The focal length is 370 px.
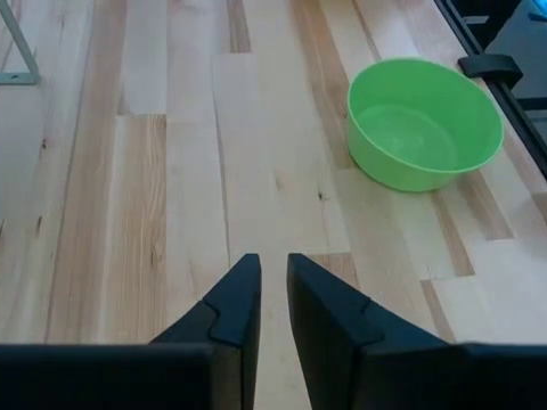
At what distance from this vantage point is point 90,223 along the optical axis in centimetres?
26.4

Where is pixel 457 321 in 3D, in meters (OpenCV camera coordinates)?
(0.124, 0.079, 0.259)

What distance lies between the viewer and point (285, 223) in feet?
0.93

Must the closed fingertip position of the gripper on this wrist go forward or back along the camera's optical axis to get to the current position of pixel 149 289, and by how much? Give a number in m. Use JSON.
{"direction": "forward", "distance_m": 0.135}

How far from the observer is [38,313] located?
22.7 centimetres

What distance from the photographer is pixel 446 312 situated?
0.26 m

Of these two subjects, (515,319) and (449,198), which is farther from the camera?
(449,198)

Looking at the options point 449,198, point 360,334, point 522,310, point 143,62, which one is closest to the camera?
point 360,334

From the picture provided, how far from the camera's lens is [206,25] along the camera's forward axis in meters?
0.40

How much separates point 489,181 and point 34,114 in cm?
39.9

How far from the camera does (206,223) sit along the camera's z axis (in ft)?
0.90

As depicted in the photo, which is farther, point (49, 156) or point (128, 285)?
point (49, 156)

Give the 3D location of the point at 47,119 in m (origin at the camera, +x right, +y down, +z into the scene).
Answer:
(-0.201, -0.076, 0.310)

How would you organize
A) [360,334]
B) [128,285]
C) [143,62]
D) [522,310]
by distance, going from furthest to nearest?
[143,62] > [522,310] > [128,285] > [360,334]

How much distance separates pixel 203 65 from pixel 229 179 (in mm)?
141

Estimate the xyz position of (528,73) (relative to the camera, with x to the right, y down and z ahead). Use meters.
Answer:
(1.183, -0.614, 1.820)

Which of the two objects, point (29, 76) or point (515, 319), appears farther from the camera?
point (29, 76)

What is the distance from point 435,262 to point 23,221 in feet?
1.01

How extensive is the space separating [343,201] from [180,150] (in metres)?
0.14

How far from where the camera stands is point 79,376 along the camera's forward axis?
0.112 ft

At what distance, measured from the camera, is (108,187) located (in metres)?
0.28

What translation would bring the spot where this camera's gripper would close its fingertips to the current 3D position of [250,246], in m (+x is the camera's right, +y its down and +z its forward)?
(-0.018, 0.010, 0.160)

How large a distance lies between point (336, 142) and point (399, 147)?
0.180 feet

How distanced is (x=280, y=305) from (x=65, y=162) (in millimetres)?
208

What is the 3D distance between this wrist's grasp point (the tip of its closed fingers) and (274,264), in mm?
156

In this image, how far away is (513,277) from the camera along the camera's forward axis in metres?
0.28

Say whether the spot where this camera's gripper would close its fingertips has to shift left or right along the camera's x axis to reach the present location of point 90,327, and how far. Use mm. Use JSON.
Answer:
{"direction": "left", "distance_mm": 119}
